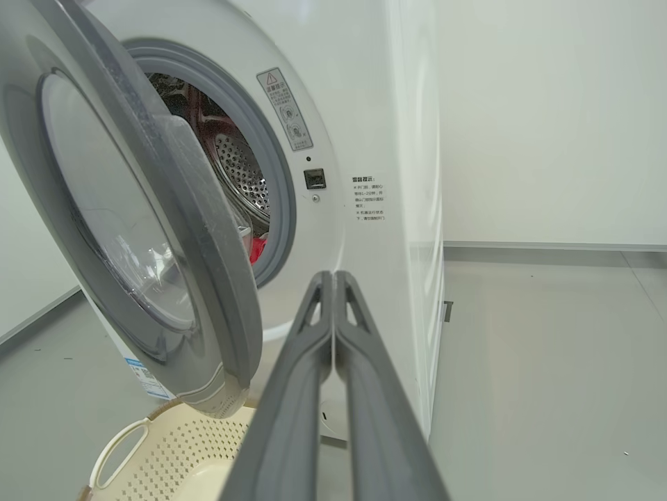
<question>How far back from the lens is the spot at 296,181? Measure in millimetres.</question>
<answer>369 millimetres</answer>
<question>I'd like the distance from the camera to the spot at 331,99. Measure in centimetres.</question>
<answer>30.4 centimetres</answer>
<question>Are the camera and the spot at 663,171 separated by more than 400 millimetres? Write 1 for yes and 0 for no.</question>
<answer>1</answer>
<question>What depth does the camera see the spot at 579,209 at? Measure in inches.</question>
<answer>32.2 inches</answer>
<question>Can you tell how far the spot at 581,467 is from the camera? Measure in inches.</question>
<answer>18.7 inches</answer>
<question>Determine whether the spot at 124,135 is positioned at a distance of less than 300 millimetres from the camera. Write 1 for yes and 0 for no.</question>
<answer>1</answer>
